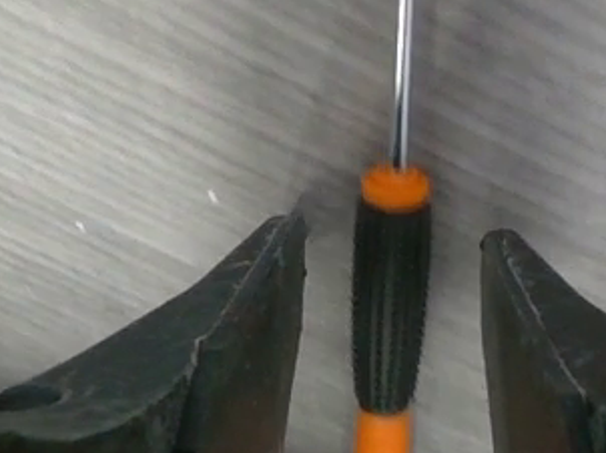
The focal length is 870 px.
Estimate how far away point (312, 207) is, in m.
0.153
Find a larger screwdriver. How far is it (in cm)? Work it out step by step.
Position in the image: (392, 221)
Opposite edges: (356, 231), (428, 235)
Apparent size = √((428 - 356)² + (235 - 231)²) = 72 px
Actual size ≈ 1.2 cm
Depth = focal length · actual size / apparent size = 870 · 1.2 / 72 = 14.5 cm
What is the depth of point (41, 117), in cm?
14.7
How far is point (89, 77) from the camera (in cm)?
14.4
